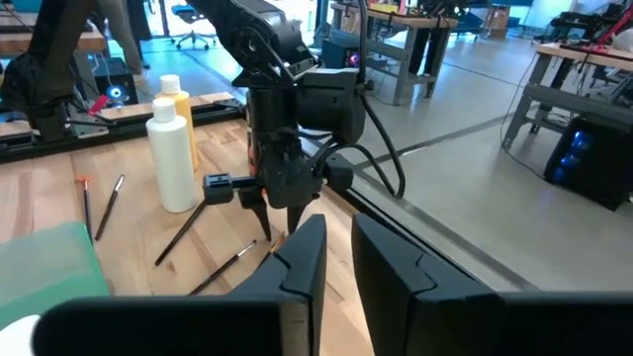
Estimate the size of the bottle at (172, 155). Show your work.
Actual size: about 16.5 cm
Edges: (161, 98), (183, 211)
Size in the image = sqrt((183 - 161)^2 + (211 - 98)^2) = 115 px
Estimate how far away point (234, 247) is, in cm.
42.5
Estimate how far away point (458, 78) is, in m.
4.320
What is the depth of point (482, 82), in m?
4.236
